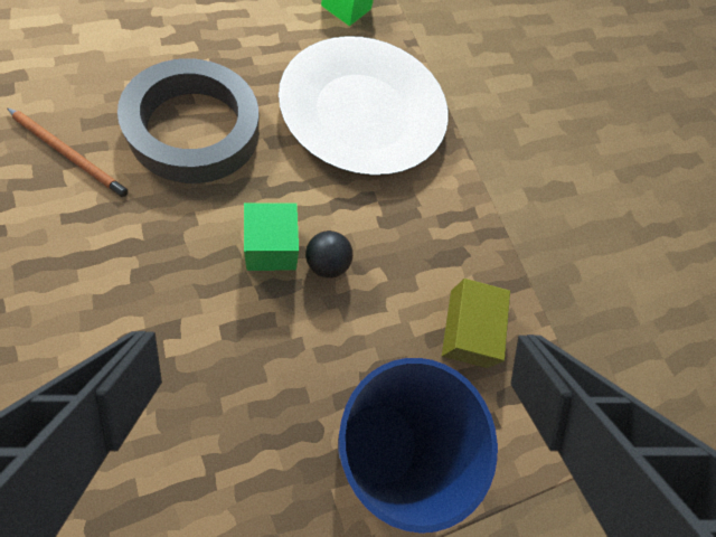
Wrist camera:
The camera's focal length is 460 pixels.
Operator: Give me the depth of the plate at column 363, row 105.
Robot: 0.428 m.
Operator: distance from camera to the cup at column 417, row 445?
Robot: 0.318 m.
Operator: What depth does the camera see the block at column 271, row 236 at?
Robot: 0.326 m.
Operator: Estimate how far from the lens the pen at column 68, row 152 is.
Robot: 0.356 m.
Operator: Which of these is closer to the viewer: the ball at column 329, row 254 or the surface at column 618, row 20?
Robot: The ball at column 329, row 254.
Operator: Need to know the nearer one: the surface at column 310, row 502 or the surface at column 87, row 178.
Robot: The surface at column 310, row 502.
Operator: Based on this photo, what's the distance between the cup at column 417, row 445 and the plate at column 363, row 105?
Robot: 0.298 m.
